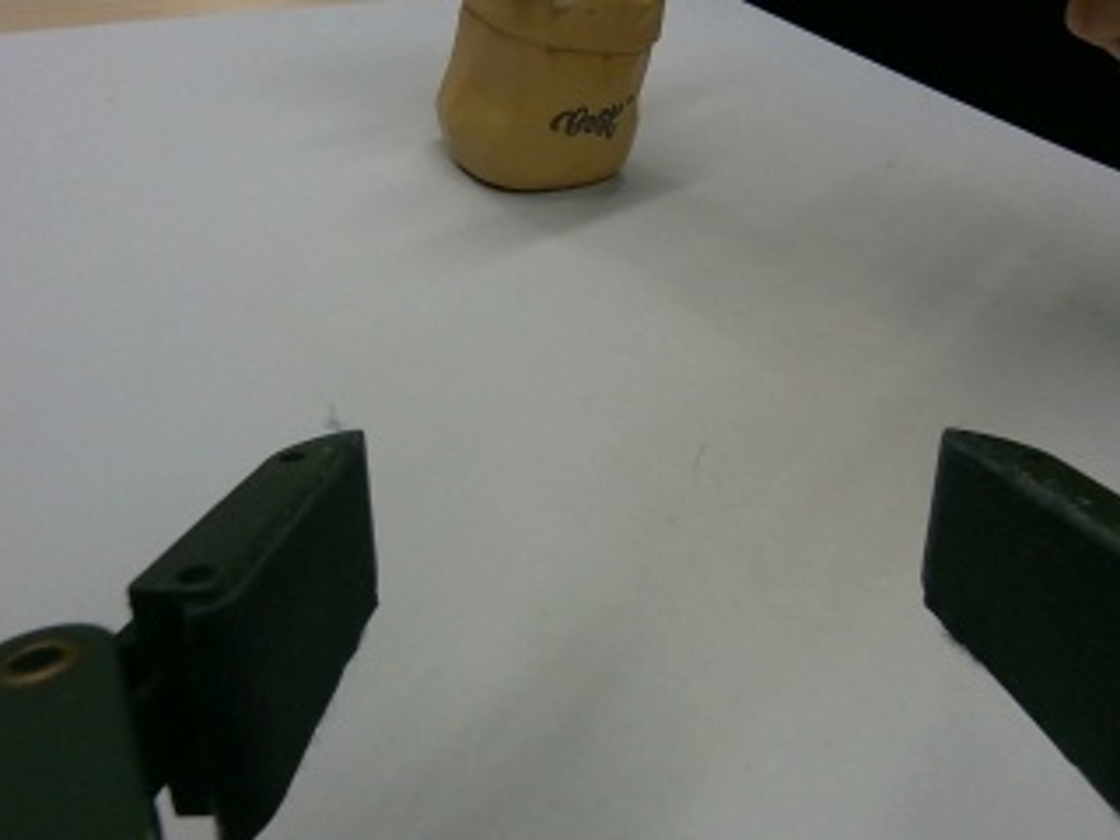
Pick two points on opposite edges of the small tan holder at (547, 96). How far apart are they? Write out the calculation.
Actual span ≈ 8.1 cm
Opposite edges: (439, 96), (638, 96)
Apparent span = 638 − 439 = 199 px
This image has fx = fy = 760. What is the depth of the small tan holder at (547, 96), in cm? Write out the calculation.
Depth = focal length × actual span / apparent span = 760 × 8.1 / 199 = 30.9 cm
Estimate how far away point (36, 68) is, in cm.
31.2
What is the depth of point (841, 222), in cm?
35.6
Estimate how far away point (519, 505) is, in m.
0.201
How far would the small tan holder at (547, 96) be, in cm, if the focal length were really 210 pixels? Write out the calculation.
Depth = focal length × actual span / apparent span = 210 × 8.1 / 199 = 8.5 cm
